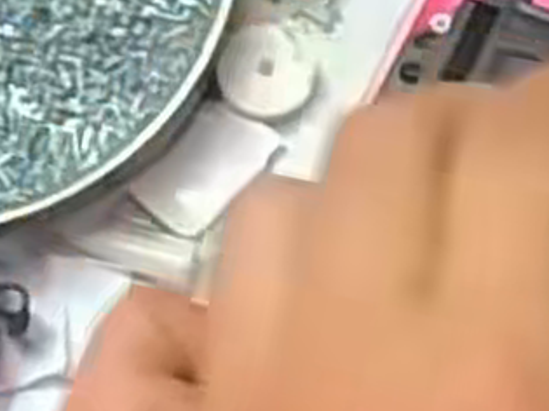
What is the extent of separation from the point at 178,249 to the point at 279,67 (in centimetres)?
5.0

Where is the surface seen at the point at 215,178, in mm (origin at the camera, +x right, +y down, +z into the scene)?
(-14, -6, 326)

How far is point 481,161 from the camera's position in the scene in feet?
0.616

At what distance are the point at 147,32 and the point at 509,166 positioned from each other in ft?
0.544

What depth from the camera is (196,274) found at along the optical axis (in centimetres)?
32.1

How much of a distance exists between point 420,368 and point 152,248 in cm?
15.6

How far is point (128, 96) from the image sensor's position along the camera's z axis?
33.3 cm

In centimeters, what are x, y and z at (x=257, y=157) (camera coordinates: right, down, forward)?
(-0.4, -1.1, 32.7)

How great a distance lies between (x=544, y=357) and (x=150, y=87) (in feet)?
0.589

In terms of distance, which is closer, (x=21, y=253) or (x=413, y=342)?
(x=413, y=342)

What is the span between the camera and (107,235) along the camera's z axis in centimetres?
32.5

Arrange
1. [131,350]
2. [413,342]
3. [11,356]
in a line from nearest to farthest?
[413,342] → [131,350] → [11,356]

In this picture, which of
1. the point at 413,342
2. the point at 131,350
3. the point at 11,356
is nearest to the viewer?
the point at 413,342

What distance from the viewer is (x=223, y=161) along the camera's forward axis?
0.328m

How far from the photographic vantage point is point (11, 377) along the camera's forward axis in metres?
0.316

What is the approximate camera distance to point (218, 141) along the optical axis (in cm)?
32.9

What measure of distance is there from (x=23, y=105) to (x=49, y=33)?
1.9 cm

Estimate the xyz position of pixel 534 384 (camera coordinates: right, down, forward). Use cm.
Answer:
(3.1, 2.1, 16.8)

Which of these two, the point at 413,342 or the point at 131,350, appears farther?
the point at 131,350

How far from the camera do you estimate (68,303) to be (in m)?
0.321

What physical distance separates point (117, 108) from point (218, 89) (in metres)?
0.025

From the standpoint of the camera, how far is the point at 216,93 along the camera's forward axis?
1.094 ft

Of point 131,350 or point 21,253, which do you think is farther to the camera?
point 21,253
